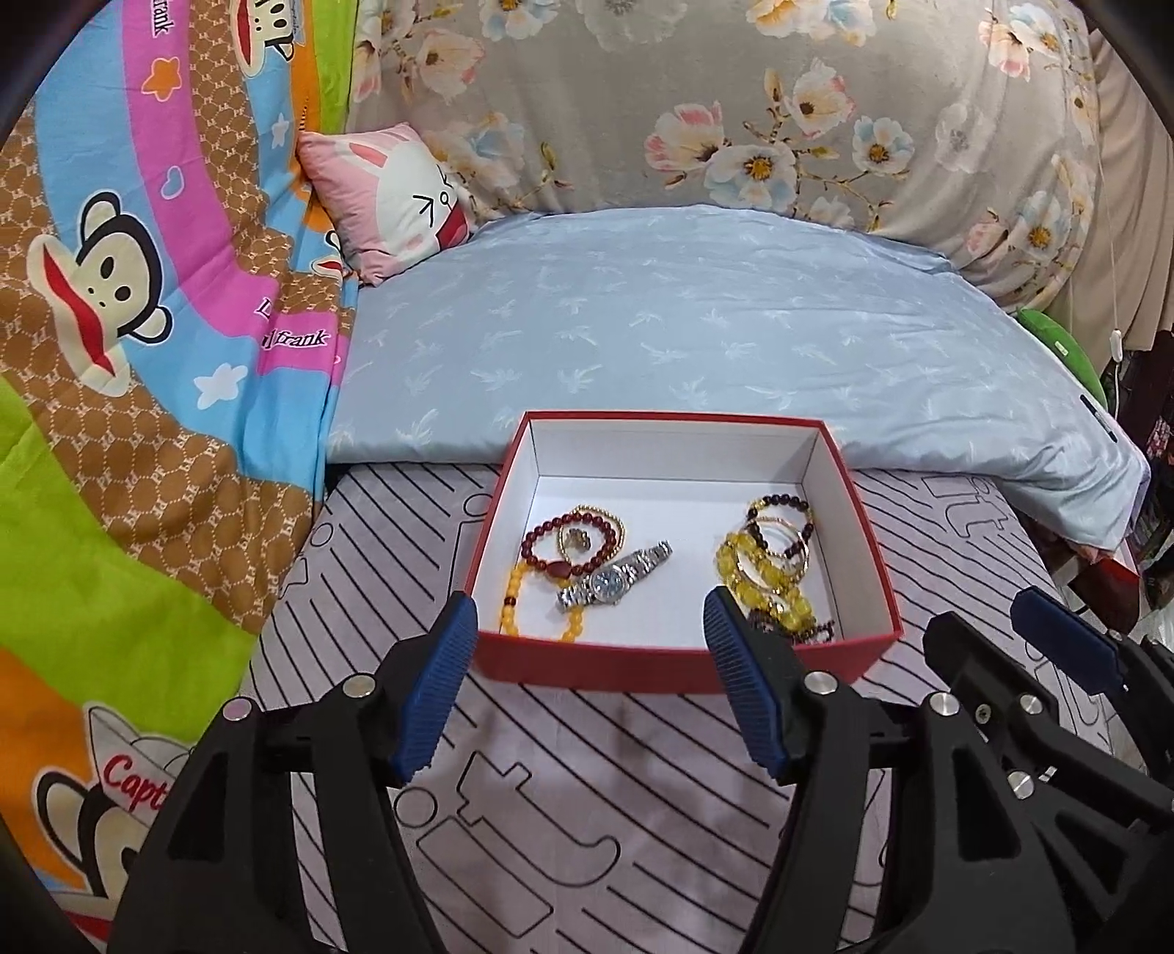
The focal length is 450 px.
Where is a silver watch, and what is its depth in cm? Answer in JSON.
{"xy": [614, 577], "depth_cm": 28.8}
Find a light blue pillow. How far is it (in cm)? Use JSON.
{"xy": [706, 337], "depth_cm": 47.9}
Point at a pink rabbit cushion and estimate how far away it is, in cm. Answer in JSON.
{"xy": [392, 199], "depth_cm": 66.8}
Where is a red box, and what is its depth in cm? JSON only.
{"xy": [681, 663], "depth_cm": 19.9}
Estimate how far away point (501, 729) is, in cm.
22.3
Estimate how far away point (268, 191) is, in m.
0.453
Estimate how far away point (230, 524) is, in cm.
31.5
